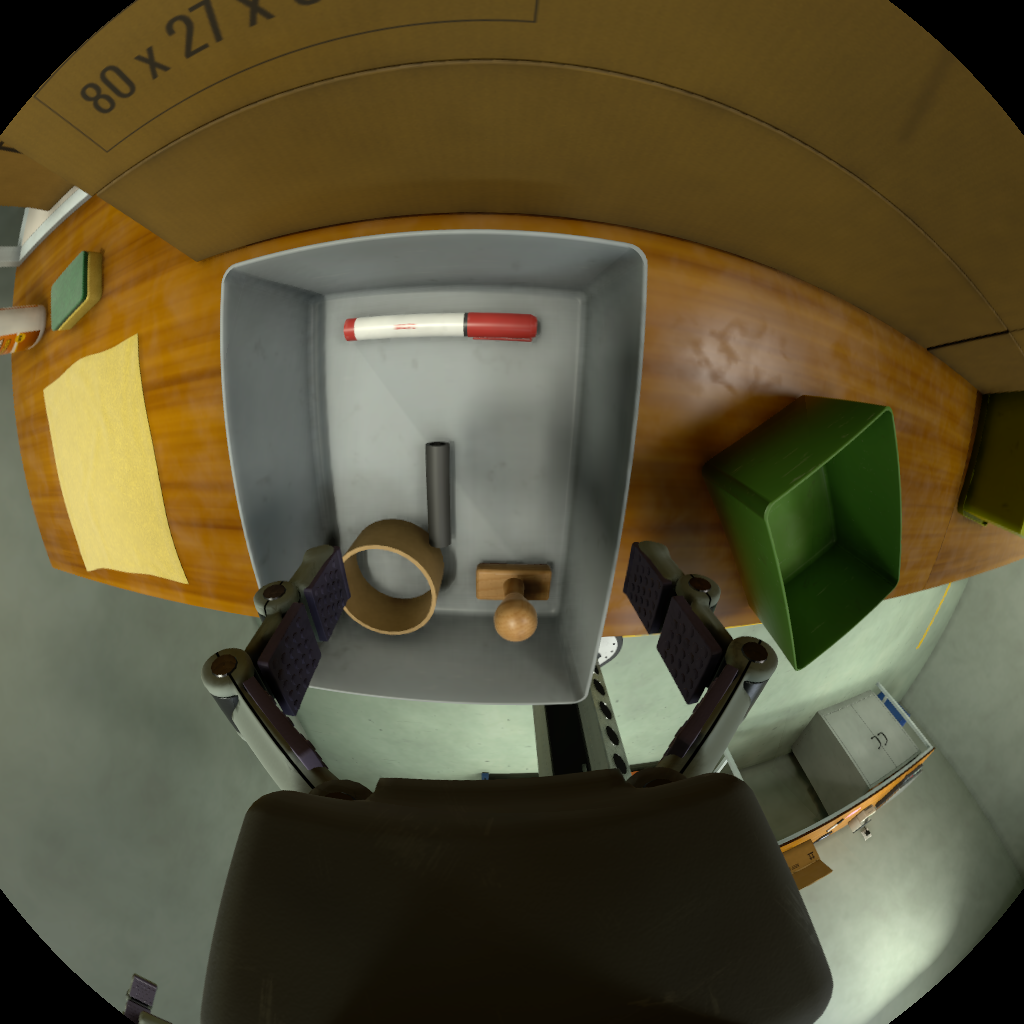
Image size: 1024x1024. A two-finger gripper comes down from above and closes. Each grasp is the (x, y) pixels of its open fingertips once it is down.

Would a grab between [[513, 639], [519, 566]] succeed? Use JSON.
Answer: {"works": true}

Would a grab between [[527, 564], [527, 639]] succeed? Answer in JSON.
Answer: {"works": true}

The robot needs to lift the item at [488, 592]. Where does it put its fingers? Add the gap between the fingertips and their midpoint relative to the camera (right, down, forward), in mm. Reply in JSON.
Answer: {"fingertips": [[484, 609], [544, 603]], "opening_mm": 45, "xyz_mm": [2, 71, 282]}

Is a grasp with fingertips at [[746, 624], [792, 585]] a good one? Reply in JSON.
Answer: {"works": true}

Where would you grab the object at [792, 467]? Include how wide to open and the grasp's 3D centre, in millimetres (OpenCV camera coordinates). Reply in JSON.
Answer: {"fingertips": [[737, 589], [786, 559]], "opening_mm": 51, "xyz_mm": [197, 49, 254]}

